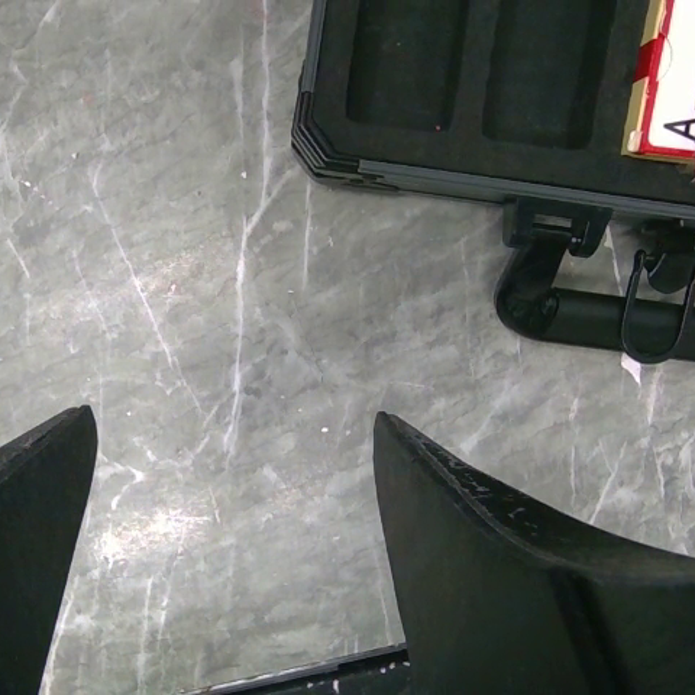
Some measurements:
Test item: indicate whether the case handle near column 658, row 313 is located left or right of the gripper.
Answer:
Right
I'd like the distance from the camera to the case handle near column 658, row 313. (in centimeters) Roughly is fine.
Answer:
27 centimeters
